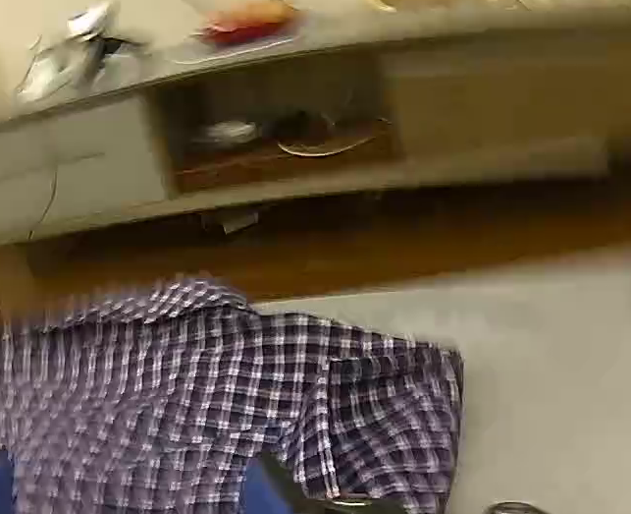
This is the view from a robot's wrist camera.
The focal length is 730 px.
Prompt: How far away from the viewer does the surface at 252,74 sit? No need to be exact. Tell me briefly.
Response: About 1.7 m.

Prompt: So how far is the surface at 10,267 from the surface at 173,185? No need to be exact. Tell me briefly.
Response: 0.6 m

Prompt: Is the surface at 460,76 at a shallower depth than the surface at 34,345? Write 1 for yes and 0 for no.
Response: 0

